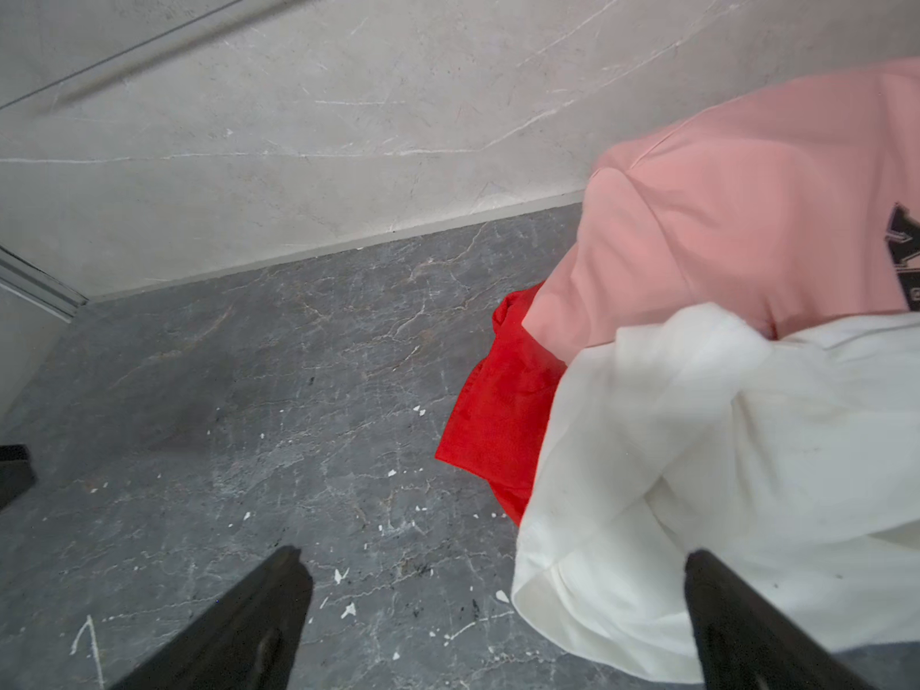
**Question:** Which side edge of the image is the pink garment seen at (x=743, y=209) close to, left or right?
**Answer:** right

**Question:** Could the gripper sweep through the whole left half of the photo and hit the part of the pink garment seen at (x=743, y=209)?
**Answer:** no

